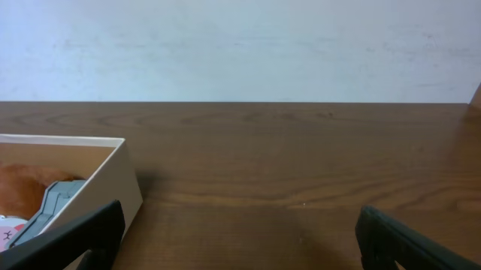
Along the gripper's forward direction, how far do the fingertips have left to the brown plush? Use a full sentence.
Only counting the approach direction, the brown plush is forward of the fingertip plane by 129 millimetres.
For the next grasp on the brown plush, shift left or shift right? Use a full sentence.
The brown plush lies to the gripper's left.
